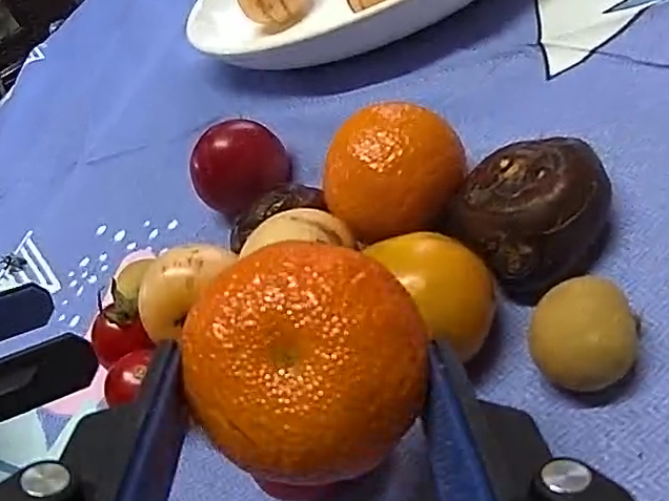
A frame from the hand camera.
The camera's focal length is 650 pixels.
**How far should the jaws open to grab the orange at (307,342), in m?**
around 0.043 m

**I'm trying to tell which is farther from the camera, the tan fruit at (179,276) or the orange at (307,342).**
the tan fruit

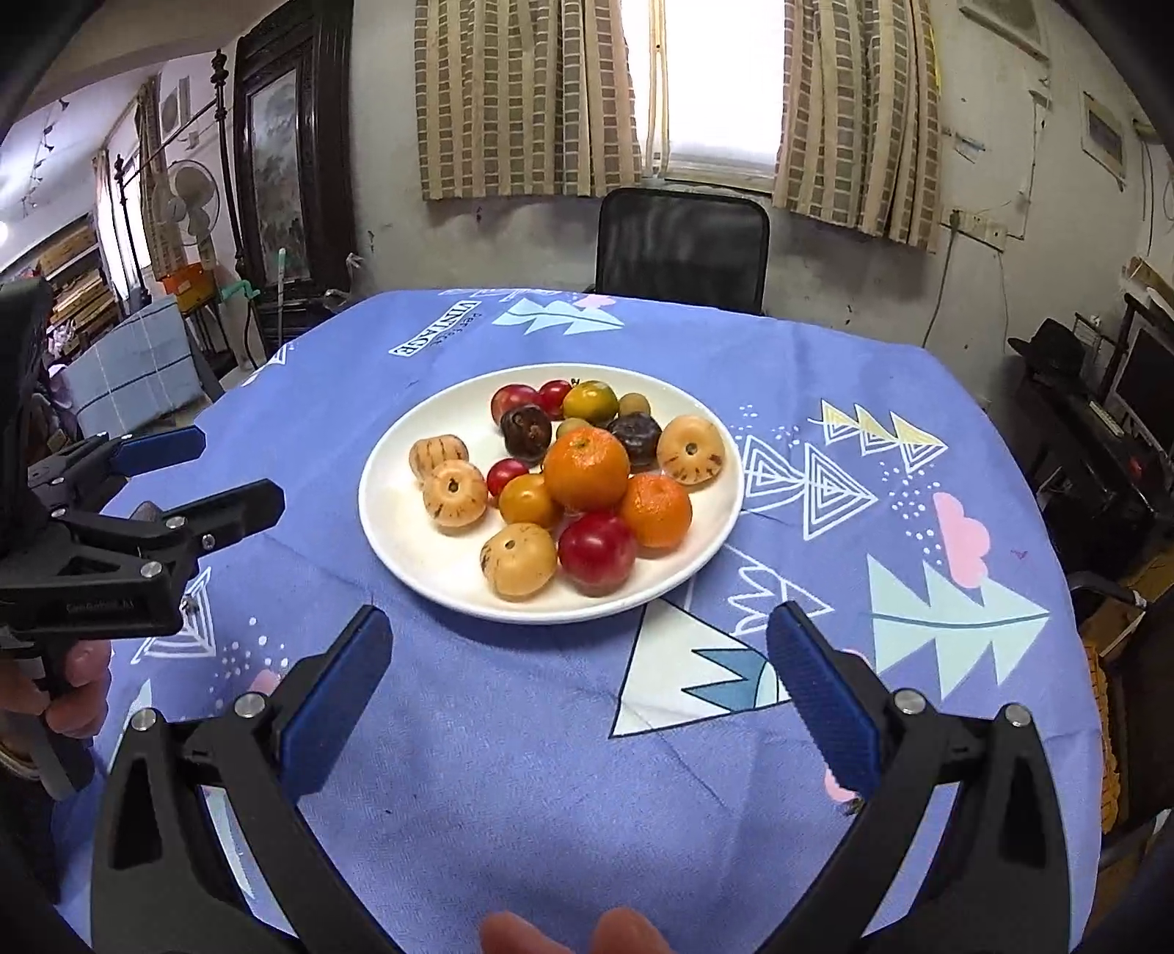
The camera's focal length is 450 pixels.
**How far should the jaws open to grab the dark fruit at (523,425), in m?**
around 0.035 m

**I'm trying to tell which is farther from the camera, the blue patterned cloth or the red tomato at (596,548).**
the red tomato

